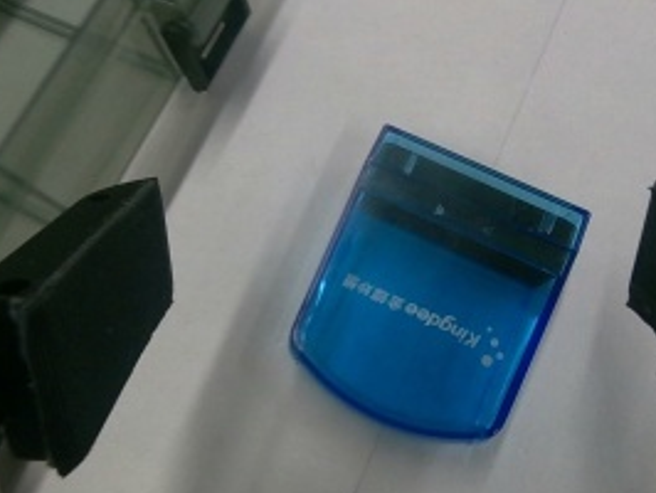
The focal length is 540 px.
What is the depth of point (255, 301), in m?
0.131
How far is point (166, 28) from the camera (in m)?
0.118
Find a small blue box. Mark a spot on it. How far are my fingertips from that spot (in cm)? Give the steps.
Where the fingertips would meet: at (391, 228), depth ≈ 10.8 cm
Small blue box: at (440, 297), depth ≈ 11.3 cm
Ahead = object depth - fingertip depth = 11.3 - 10.8 = 0.5 cm
Right of the fingertips ≈ 1.0 cm
Down from the fingertips ≈ 1.4 cm
Distance = √(ahead² + right² + down²) = √(0.5² + 1.0² + 1.4²) = 1.8 cm
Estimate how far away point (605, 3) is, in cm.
15.9
